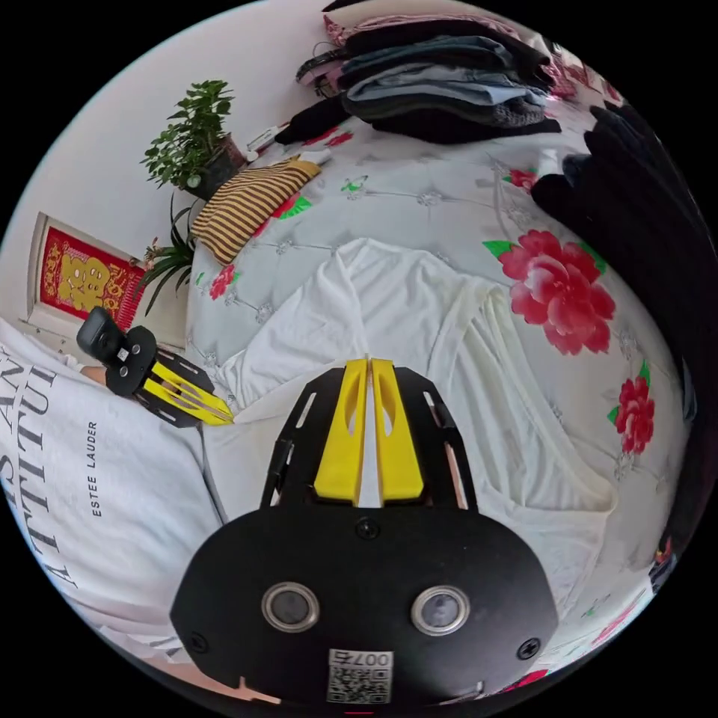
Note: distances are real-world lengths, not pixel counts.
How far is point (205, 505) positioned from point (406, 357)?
1.066 feet

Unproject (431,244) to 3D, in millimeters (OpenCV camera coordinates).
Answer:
(69, -117, 175)

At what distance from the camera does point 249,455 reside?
207mm

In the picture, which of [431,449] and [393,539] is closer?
[393,539]

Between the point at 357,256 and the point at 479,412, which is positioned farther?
the point at 357,256

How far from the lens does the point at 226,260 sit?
30.4 cm

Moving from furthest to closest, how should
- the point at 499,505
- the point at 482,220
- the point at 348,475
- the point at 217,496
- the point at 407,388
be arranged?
1. the point at 217,496
2. the point at 482,220
3. the point at 499,505
4. the point at 407,388
5. the point at 348,475

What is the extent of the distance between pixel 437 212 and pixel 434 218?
0.49 inches

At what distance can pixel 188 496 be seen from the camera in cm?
20.0

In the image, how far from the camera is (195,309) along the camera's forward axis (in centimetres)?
33.7

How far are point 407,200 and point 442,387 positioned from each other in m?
0.215

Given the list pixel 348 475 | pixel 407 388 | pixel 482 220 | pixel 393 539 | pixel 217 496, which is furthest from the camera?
pixel 217 496

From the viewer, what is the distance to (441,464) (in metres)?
0.063

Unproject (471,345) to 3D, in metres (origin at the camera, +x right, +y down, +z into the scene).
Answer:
(0.085, -0.017, 0.147)

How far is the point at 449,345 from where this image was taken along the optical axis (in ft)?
0.505

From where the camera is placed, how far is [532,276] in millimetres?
135

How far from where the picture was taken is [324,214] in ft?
0.802

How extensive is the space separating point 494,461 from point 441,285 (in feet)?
0.476

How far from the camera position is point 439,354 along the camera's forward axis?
15.6 cm

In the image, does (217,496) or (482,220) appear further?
(217,496)

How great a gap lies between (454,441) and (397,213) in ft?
0.779

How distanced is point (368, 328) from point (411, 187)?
0.199 metres

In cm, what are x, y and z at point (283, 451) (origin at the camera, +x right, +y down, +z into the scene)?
(-2.8, 3.0, 7.0)
